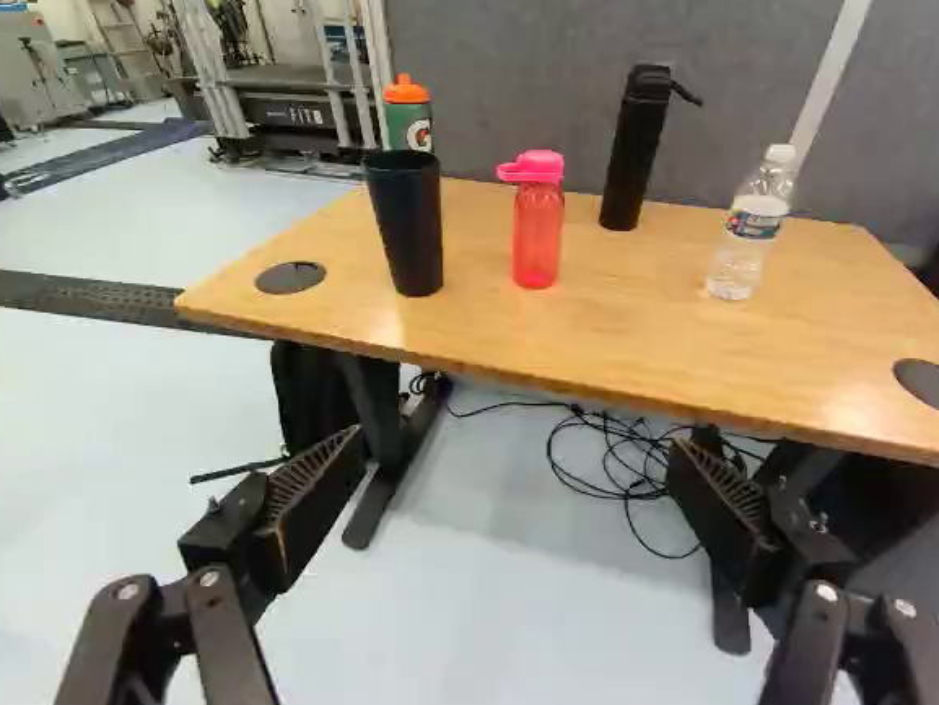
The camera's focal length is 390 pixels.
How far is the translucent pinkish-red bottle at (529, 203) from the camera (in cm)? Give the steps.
True size ~ 17.5 cm
Edge pixels: (529, 150), (529, 289)
Apparent size = 289 - 150 = 139 px
Depth = focal length * true size / apparent size = 390 * 17.5 / 139 = 49.1 cm
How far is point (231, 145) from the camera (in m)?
2.994
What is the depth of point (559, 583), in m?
0.899
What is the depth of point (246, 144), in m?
2.974
